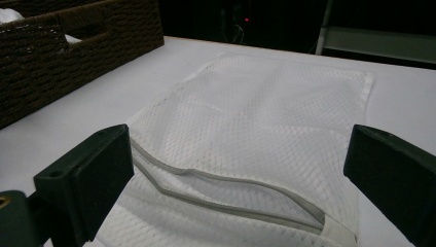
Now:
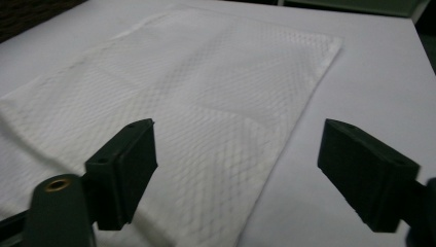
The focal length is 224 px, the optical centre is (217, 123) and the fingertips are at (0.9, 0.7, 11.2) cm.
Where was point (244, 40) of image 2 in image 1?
[292, 77]
